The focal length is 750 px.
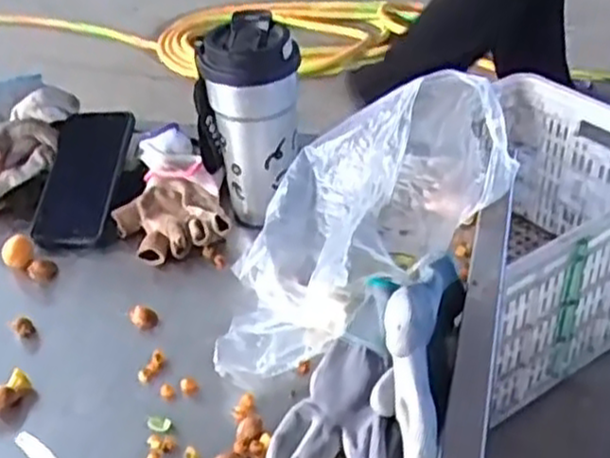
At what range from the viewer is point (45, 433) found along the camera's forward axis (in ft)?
1.854

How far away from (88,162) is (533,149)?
0.850m

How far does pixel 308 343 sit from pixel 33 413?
8.83 inches

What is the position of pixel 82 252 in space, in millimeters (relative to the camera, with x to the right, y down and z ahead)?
(-216, 23, 726)

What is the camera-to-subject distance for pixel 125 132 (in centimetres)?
78.4

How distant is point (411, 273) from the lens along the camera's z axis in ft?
2.073

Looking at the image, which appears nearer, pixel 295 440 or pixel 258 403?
pixel 295 440

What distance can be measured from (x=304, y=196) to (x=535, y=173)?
818 millimetres

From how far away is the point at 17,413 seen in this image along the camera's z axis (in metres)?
0.582

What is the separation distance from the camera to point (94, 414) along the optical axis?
0.565m

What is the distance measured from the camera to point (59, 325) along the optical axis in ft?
2.177

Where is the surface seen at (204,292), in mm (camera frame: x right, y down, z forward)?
(-89, 56, 660)

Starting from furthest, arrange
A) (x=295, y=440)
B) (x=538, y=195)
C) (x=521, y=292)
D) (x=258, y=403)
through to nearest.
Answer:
(x=538, y=195) > (x=521, y=292) > (x=258, y=403) > (x=295, y=440)

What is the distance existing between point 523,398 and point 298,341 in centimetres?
56.5

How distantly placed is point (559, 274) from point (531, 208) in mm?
482

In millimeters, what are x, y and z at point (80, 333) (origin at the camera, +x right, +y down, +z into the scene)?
(-196, 92, 655)

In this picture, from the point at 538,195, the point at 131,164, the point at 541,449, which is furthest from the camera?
the point at 538,195

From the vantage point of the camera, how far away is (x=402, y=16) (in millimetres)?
2111

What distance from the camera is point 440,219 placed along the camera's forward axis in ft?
2.344

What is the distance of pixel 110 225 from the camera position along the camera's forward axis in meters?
0.740

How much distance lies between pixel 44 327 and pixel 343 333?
0.884 feet

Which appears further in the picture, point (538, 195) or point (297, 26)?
point (297, 26)

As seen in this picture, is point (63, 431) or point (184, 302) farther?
point (184, 302)
